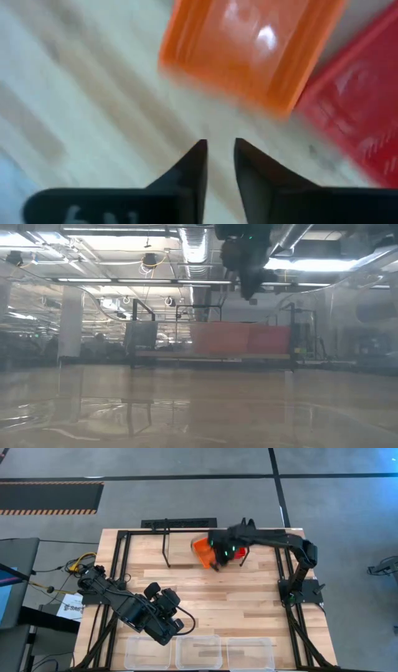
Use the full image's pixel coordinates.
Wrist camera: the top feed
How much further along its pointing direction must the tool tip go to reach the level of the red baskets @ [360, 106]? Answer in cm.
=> 13.9 cm
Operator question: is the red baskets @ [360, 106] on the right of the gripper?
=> Yes
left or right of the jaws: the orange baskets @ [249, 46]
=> Right
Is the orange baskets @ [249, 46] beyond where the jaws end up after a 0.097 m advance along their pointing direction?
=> Yes
